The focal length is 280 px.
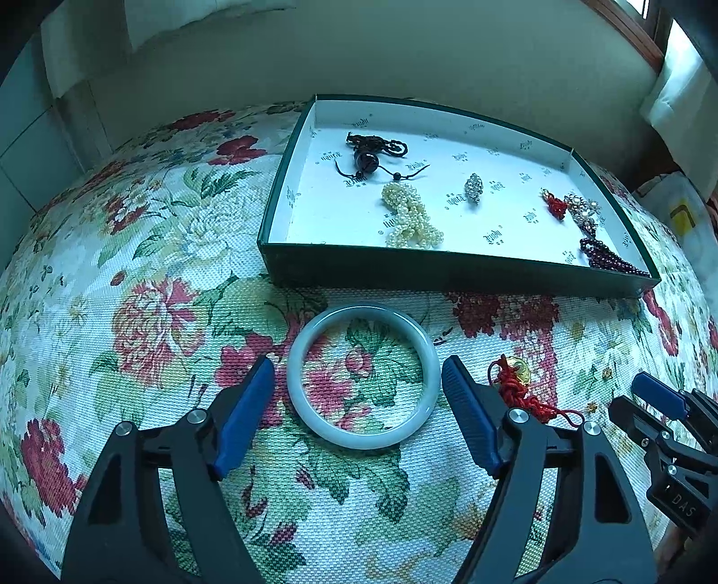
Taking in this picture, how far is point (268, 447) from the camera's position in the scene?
104 mm

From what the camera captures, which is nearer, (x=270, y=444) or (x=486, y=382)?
(x=270, y=444)

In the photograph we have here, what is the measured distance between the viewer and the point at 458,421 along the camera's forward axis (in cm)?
9.3

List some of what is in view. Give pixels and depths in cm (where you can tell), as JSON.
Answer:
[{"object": "red knotted-cord charm", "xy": [516, 381]}, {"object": "pale green jade bangle", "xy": [362, 375]}, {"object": "dark green shallow cardboard tray", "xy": [449, 269], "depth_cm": 13.2}]

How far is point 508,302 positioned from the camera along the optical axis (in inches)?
6.06

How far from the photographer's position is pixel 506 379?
0.387ft

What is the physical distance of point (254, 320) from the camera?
13.6cm

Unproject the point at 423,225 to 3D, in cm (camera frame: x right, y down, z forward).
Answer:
(3.9, -4.0, 16.3)

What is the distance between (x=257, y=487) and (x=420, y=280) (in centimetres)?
12.8

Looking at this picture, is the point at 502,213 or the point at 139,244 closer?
the point at 139,244

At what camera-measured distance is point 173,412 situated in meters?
0.105

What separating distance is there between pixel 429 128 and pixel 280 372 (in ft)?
0.904

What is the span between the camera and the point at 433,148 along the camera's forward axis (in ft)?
0.789

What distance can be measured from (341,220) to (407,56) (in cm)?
35.2

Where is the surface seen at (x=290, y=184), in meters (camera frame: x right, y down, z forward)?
(-0.046, -0.071, 0.170)

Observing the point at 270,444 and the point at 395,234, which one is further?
the point at 395,234

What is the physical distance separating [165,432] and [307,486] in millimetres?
63

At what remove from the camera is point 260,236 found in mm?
119
